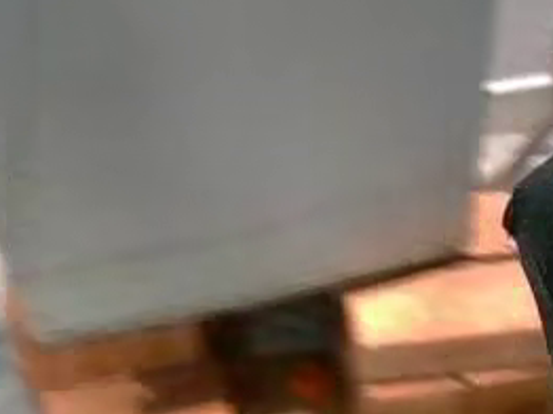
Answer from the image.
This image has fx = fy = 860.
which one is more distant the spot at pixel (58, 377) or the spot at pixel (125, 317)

spot at pixel (58, 377)

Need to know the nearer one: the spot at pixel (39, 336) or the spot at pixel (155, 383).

spot at pixel (39, 336)

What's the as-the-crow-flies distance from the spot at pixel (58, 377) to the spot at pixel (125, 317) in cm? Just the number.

18.7

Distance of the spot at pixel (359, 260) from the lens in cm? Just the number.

83.7

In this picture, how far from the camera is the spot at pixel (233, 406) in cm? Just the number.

96.8

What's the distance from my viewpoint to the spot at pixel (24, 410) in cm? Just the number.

100.5

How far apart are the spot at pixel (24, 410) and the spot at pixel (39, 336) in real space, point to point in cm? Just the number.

26.2

